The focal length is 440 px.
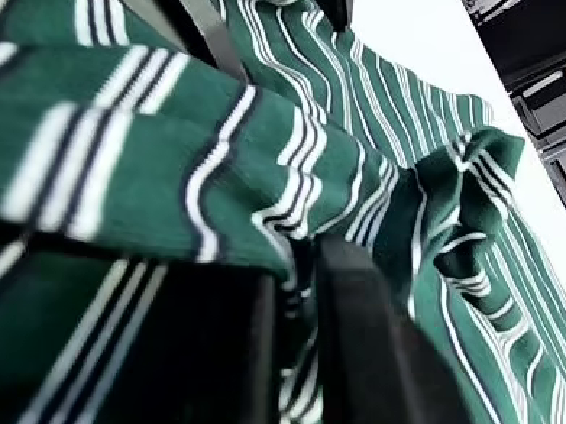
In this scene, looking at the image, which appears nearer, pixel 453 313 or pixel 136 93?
pixel 136 93

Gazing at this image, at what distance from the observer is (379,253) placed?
11.6cm

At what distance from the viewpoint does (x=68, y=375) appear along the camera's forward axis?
0.071 m

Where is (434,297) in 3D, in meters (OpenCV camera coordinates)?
(0.046, 0.026, 0.131)

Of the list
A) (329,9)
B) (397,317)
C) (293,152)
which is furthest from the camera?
(329,9)

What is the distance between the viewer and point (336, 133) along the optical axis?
0.119 m

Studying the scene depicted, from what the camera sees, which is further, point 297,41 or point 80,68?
point 297,41

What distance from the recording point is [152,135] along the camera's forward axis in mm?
77

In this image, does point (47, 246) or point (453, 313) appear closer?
point (47, 246)

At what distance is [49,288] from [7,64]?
3.6 cm

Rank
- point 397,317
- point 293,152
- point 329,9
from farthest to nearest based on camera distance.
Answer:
point 329,9 → point 293,152 → point 397,317

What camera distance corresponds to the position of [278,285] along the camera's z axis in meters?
0.084

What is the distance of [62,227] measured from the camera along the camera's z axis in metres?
0.068

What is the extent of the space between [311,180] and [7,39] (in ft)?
0.208

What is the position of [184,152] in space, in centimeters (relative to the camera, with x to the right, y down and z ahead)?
(-1.8, -1.1, 8.0)

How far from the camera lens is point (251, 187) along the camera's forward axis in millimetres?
86

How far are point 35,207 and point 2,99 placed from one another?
0.017 m

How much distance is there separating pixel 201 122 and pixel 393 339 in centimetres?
5.4

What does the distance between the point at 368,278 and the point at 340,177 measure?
0.048 meters

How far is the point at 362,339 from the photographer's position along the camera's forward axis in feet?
0.209

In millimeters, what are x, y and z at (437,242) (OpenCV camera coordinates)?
(43, 8, 119)

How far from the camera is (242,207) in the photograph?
0.277 feet
